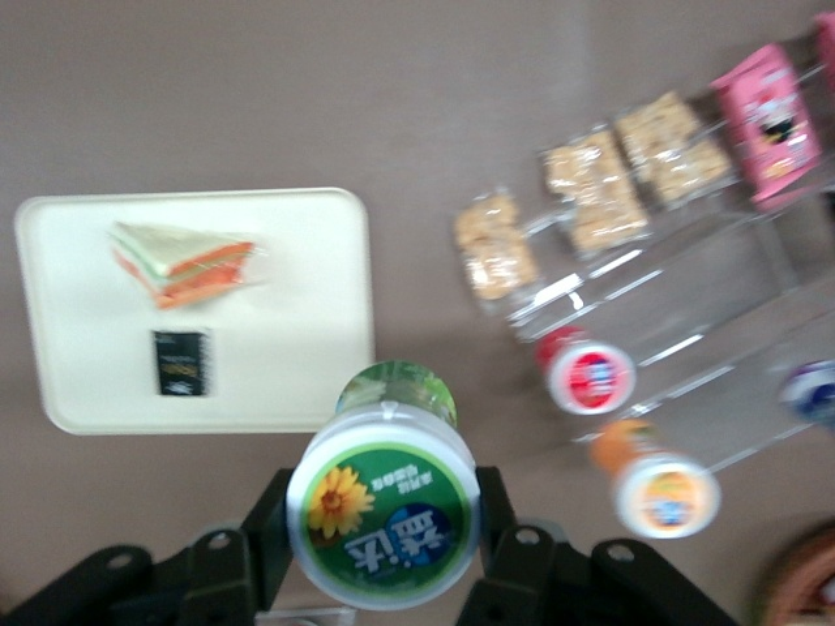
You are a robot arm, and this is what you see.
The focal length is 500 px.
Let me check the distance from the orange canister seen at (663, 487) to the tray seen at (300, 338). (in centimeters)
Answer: 38.4
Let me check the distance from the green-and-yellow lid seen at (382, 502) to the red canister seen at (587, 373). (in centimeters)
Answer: 27.9
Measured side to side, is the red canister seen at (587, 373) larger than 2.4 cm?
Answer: Yes
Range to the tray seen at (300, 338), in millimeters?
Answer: 558
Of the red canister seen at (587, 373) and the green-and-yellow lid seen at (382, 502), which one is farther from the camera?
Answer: red canister
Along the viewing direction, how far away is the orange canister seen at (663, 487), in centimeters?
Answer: 32.4
